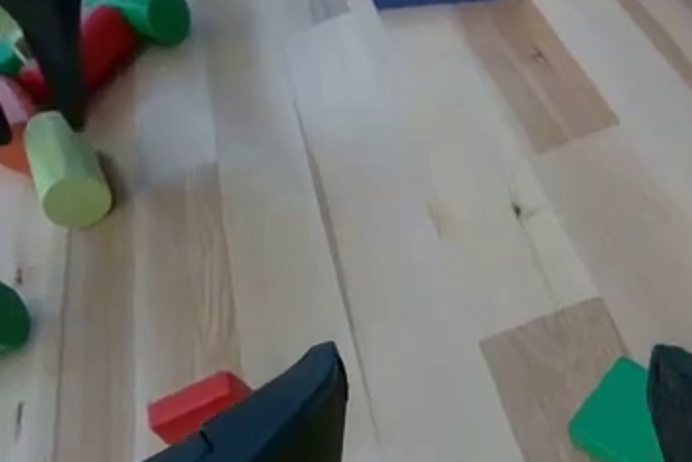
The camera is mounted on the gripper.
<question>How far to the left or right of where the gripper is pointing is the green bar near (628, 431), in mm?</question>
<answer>It's 45mm right.</answer>
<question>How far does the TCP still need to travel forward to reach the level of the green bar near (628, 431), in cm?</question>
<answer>Close to 6cm.</answer>
